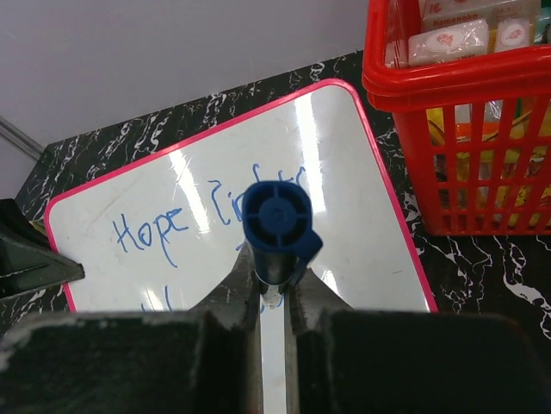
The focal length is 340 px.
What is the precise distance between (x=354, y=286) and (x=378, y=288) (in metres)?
0.020

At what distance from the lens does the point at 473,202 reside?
0.963 feet

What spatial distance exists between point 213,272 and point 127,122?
59.6 centimetres

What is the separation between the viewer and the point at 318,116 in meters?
0.301

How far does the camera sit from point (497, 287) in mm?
327

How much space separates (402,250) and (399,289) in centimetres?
3.3

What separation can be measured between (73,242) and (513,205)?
16.91 inches

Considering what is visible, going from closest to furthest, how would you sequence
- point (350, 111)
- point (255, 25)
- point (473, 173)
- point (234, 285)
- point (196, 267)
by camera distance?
1. point (234, 285)
2. point (473, 173)
3. point (350, 111)
4. point (196, 267)
5. point (255, 25)

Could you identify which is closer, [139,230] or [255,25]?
[139,230]

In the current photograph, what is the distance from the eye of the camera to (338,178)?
0.297 metres

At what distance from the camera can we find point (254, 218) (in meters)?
0.067

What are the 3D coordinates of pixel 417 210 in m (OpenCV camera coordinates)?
(0.165, 0.000, 0.401)

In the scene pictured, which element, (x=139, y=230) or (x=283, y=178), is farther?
(x=139, y=230)

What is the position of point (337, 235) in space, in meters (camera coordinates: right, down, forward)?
(0.051, 0.021, 0.297)

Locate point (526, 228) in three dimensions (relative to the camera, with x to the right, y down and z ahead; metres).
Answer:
(0.240, 0.018, 0.323)

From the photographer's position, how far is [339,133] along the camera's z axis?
0.297 m

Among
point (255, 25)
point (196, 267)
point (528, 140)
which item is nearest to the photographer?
point (528, 140)

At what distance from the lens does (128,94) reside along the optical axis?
72.4 centimetres

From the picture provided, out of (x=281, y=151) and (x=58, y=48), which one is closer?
(x=281, y=151)

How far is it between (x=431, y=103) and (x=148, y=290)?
0.299m

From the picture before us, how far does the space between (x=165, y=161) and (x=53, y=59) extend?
1.744ft

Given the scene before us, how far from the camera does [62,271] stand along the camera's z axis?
347mm

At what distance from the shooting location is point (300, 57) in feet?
2.078
